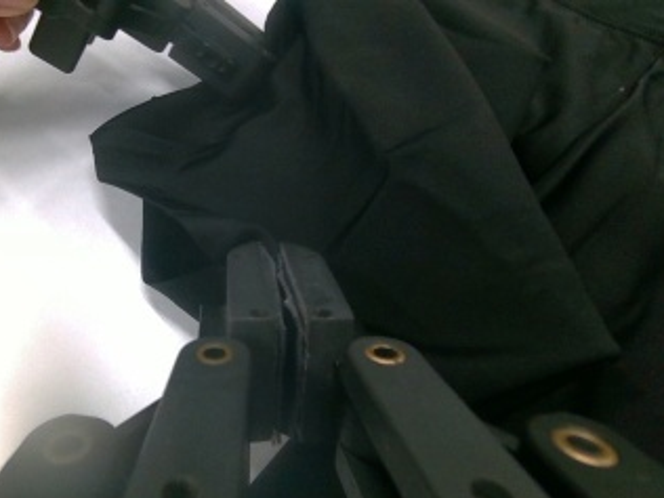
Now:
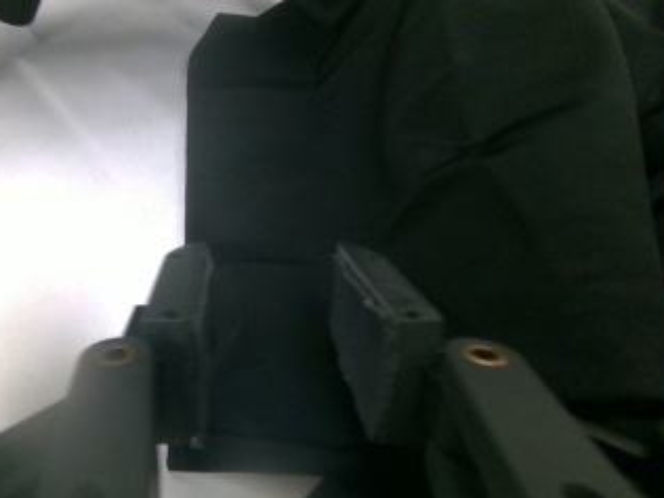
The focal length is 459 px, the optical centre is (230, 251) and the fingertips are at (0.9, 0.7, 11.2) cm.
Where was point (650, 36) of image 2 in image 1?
[532, 57]
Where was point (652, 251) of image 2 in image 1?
[554, 235]
